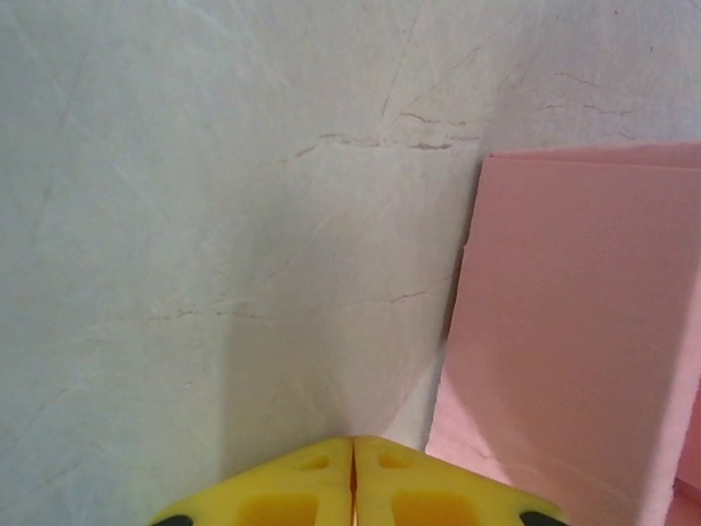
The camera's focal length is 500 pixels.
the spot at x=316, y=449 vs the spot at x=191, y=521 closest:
The spot at x=191, y=521
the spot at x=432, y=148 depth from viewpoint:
8.8cm
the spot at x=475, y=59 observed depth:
8.9cm
